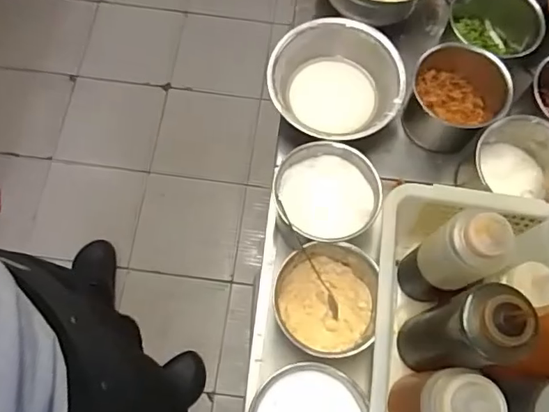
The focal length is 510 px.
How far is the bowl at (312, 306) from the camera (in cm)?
57.7
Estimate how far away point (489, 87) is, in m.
0.621
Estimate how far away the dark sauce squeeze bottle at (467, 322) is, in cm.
49.8
